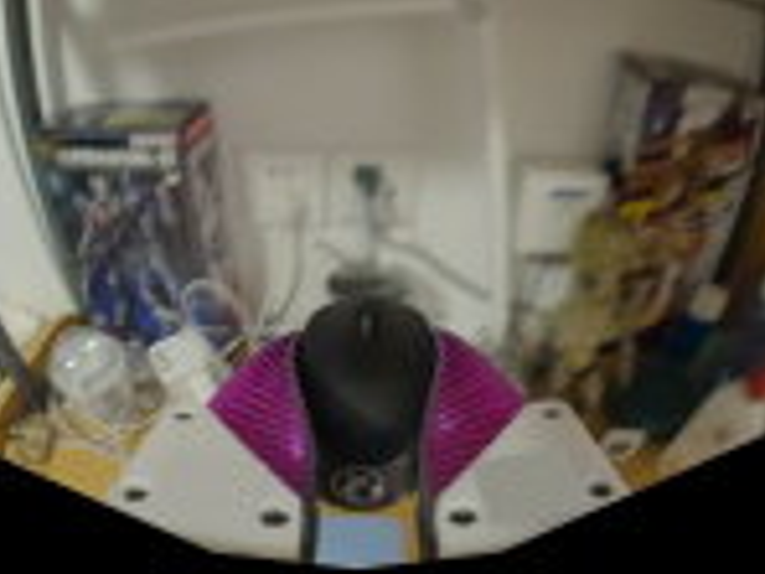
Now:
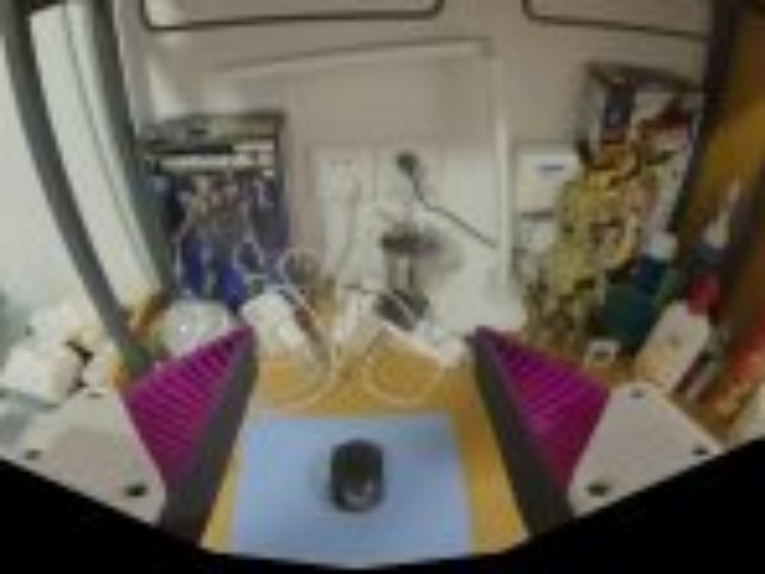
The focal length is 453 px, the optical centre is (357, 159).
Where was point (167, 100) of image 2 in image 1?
[81, 84]
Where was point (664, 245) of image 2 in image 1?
[710, 301]
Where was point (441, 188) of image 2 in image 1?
[416, 217]
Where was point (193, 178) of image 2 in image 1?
[89, 178]
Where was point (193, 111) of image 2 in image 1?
[106, 98]
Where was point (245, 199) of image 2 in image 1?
[147, 209]
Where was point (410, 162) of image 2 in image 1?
[373, 178]
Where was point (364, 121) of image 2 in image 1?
[310, 118]
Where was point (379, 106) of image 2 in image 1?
[331, 97]
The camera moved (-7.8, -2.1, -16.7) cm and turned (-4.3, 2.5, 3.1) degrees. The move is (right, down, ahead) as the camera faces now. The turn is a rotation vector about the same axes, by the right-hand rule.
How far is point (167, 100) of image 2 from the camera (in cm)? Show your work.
Match in image 1: (81, 84)
Lens distortion: too large to triangulate
Depth by eye ≈ 59.2 cm
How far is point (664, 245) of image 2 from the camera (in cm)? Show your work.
Match in image 1: (710, 301)
Lens distortion: too large to triangulate
Depth by eye ≈ 57.2 cm
